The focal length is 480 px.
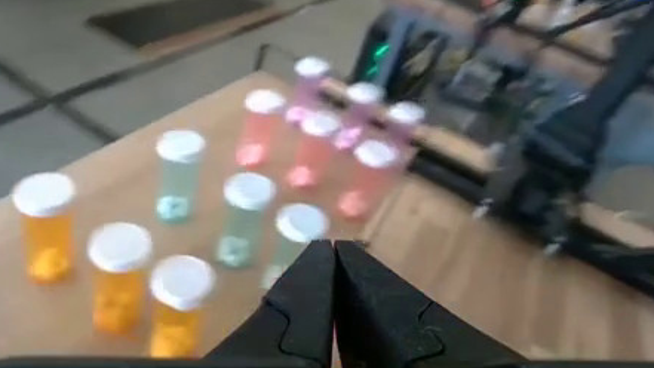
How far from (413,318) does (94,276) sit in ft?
0.82

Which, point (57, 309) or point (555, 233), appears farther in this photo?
point (555, 233)

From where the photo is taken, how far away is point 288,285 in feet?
0.27

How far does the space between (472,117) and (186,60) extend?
1571mm

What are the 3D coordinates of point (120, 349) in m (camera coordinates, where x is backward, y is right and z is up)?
(-0.244, -0.108, -0.086)

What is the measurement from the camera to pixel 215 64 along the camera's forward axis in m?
2.63

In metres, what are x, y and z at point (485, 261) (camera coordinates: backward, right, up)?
(-0.634, 0.204, -0.100)

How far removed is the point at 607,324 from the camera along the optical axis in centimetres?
60.8

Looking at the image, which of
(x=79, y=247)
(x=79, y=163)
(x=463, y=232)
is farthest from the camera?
(x=463, y=232)

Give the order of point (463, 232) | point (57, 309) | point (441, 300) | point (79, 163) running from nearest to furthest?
point (57, 309)
point (79, 163)
point (441, 300)
point (463, 232)

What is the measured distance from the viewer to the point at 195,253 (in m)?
0.31

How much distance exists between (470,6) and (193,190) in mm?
1732

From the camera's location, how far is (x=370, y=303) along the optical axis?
75 millimetres

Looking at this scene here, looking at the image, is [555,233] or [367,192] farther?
[555,233]

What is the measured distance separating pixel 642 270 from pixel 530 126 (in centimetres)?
24.7

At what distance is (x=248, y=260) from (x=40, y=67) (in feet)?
7.49

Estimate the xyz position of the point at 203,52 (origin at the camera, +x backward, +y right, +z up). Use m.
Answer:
(-2.709, -0.708, 0.753)

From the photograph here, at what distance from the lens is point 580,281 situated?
0.66m

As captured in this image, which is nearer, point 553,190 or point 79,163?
point 79,163

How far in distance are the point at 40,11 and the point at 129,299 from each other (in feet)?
9.58

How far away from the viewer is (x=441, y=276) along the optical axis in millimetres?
588

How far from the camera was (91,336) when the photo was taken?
24.4 cm

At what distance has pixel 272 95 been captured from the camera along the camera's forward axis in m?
0.37
